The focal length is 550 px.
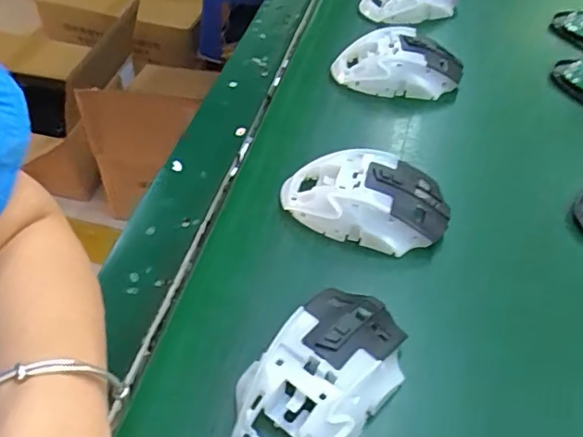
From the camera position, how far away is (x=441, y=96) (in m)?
0.494

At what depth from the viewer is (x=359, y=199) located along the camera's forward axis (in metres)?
0.370

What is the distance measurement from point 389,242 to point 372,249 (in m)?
0.014

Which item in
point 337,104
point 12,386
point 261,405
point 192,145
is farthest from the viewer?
point 337,104

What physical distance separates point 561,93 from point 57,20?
147.4cm

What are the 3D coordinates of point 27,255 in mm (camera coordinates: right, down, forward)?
(-134, 19, 282)

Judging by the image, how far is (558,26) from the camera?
58.7 centimetres

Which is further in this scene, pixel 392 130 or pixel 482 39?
pixel 482 39

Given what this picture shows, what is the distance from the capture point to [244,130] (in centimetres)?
44.9

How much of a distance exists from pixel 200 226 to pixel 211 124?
11.1 centimetres

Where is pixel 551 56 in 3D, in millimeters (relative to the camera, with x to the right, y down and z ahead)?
(254, -158, 543)

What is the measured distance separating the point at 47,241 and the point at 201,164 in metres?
0.145

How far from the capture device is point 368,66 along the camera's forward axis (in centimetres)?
48.1

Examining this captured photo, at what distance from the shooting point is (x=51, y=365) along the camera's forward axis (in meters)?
0.222

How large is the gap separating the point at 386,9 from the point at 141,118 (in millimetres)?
672

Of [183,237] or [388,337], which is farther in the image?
[183,237]

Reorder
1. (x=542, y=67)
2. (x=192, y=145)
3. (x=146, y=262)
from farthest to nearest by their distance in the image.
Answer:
(x=542, y=67), (x=192, y=145), (x=146, y=262)

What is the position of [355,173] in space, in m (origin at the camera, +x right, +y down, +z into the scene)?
(0.044, -0.031, 0.380)

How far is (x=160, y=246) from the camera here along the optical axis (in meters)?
0.374

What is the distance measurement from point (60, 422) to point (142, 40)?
4.637ft

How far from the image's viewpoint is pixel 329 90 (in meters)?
0.503

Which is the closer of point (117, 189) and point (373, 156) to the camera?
point (373, 156)

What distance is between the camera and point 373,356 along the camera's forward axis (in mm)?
296
